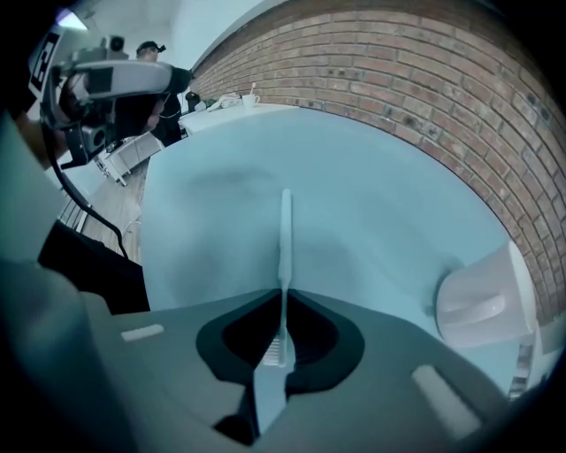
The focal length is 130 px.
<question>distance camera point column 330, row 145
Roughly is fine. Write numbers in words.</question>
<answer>twenty-seven centimetres</answer>
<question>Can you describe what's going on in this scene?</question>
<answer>A gripper is holding a slim, pale object with bristles over a smooth light-coloured table. A mug lies on its side at the right, and a brick wall runs behind the table. In the background on the left, a person in dark clothes and a cap stands near some equipment.</answer>
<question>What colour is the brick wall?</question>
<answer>The brick wall is a reddish brown with pale mortar lines.</answer>
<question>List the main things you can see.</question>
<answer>Gripper, toothbrush, mug, table, brick wall, person, equipment</answer>
